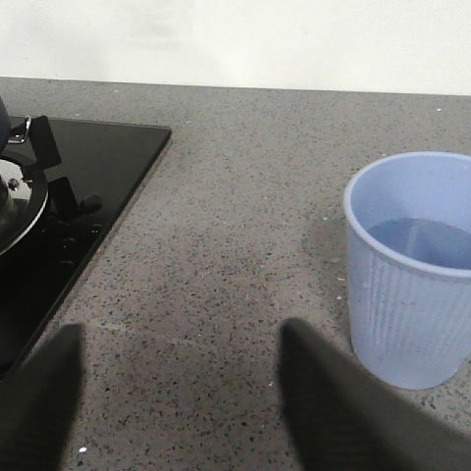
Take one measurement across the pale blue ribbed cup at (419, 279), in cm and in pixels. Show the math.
Actual size ≈ 12.3 cm
Opposite edges: (419, 152), (419, 388)
Size in pixels = 388 - 152 = 236 px
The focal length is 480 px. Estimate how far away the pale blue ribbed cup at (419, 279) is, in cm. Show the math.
Depth = focal length * actual size / size in pixels = 480 * 12.3 / 236 = 25.0 cm
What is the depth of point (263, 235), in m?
0.366
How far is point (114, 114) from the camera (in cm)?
53.6
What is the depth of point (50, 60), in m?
0.603
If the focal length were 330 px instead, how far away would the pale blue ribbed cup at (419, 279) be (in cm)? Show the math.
Depth = focal length * actual size / size in pixels = 330 * 12.3 / 236 = 17.2 cm
